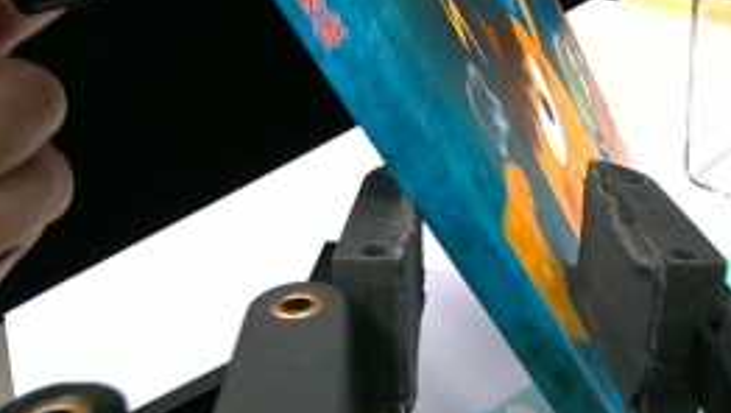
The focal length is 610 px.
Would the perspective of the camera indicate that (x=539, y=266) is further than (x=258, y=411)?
Yes

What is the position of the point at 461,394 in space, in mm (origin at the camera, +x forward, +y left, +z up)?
(250, -40, -78)

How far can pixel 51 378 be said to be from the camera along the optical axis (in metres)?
0.335

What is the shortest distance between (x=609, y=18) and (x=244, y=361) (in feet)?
1.627

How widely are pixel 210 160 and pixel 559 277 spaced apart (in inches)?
39.83

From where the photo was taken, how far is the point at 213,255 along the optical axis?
378 millimetres

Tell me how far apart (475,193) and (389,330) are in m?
0.021

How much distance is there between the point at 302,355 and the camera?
0.064 metres

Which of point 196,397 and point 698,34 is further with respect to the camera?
point 698,34

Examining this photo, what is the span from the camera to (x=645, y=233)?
0.077 m

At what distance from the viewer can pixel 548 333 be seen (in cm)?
8.3

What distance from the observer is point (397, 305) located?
0.251 feet

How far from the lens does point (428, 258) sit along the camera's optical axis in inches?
12.50

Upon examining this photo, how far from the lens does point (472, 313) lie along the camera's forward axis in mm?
281

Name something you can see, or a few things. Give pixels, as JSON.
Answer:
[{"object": "thin blue picture book", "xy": [478, 93]}]

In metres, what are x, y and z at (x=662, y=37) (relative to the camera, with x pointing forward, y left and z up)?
(0.428, -0.224, 0.128)

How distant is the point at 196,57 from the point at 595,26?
2.178ft

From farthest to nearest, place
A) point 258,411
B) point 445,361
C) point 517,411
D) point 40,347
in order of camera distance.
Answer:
point 40,347, point 445,361, point 517,411, point 258,411
